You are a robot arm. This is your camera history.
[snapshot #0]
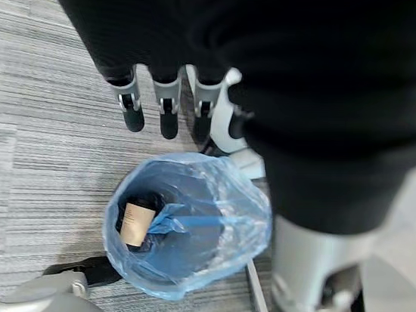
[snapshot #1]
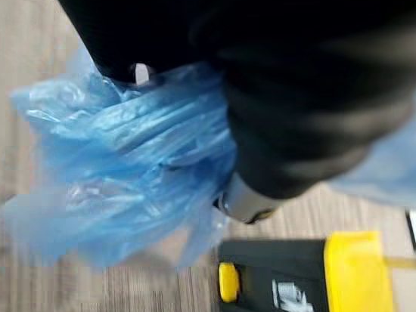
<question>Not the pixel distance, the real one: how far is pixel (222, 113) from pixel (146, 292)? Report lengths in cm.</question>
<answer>64.1 centimeters</answer>
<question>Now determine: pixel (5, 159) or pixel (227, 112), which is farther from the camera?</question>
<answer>pixel (5, 159)</answer>
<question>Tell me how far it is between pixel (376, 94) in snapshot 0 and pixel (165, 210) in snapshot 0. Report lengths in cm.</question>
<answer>54.2 centimeters</answer>
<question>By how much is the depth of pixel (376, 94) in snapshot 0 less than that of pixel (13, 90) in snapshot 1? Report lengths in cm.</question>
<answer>50.9 centimeters</answer>
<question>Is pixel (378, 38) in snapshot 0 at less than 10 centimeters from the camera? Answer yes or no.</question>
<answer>yes</answer>
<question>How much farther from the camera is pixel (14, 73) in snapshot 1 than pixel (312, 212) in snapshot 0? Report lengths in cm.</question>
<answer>50.9 centimeters</answer>
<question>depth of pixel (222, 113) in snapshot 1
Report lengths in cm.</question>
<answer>9.8 centimeters</answer>
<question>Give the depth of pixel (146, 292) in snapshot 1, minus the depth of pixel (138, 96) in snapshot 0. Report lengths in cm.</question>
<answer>42.9 centimeters</answer>
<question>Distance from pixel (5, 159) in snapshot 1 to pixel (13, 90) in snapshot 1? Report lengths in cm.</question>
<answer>17.2 centimeters</answer>
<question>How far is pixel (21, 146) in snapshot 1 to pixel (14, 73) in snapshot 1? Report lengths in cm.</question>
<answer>18.5 centimeters</answer>
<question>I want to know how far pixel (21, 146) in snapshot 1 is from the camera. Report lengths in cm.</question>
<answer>52.5 centimeters</answer>
